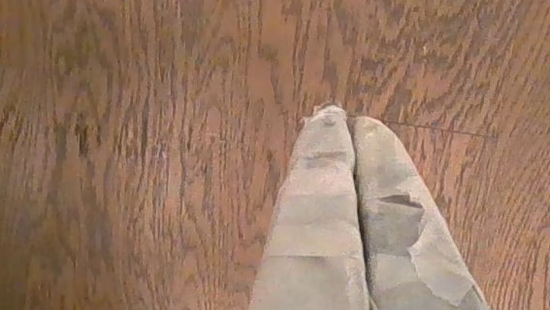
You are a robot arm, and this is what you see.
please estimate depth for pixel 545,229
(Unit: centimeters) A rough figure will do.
54 cm

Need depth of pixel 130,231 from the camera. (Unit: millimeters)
532 mm

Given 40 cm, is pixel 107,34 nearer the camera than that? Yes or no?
no

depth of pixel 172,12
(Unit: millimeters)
512 mm

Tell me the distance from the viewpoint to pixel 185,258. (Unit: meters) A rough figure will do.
0.53 m

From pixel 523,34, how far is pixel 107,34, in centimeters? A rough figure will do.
34 cm

